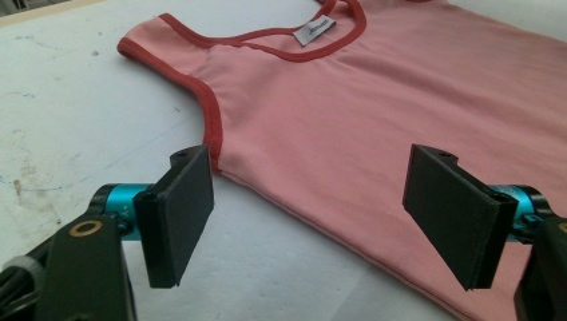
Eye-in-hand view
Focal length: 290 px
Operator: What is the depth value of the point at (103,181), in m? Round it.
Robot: Around 0.14 m.
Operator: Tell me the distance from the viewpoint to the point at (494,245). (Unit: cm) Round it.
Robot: Around 7 cm.
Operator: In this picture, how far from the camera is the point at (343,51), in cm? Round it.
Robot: Around 25 cm.
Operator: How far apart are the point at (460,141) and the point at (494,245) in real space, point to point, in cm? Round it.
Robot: Around 13 cm.
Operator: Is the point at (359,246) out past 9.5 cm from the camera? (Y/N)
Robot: Y.
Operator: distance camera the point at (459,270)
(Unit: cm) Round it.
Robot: Around 8 cm.
